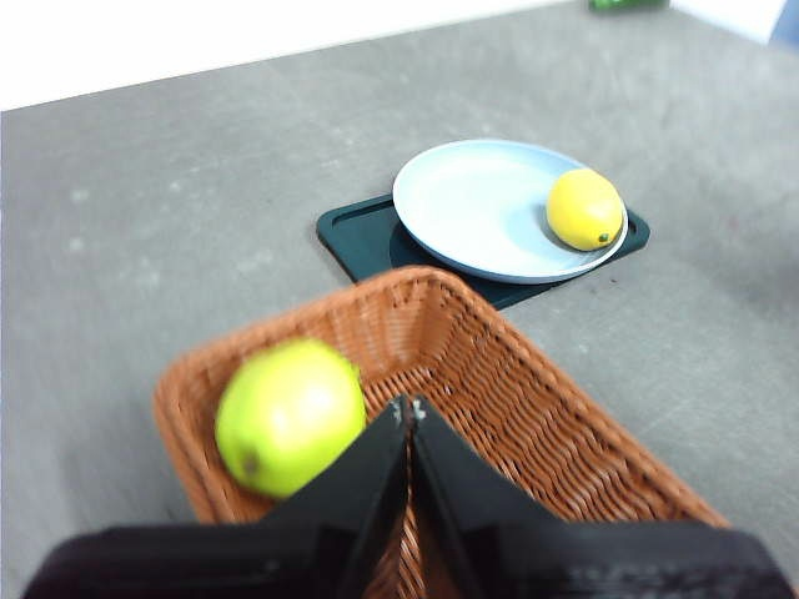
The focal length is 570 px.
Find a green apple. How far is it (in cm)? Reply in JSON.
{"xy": [292, 411], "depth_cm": 27.1}
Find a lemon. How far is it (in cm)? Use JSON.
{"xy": [583, 202], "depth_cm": 45.8}
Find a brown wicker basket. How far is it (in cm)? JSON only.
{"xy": [420, 333], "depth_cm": 38.3}
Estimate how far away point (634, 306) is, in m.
0.452
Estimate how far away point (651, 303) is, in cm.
45.6
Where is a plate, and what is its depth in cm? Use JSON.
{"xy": [470, 199], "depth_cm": 53.2}
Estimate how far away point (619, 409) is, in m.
0.380
